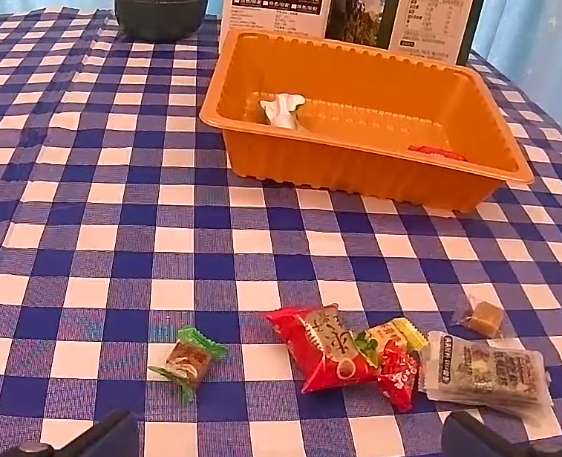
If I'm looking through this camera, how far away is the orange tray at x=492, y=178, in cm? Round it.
44 cm
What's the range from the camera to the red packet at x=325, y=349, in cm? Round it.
30 cm
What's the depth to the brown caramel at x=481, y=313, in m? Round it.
0.36 m
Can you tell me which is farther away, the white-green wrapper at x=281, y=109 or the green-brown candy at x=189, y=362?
the white-green wrapper
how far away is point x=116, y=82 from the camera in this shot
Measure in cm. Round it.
59 cm
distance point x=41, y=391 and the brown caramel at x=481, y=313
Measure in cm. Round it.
29 cm
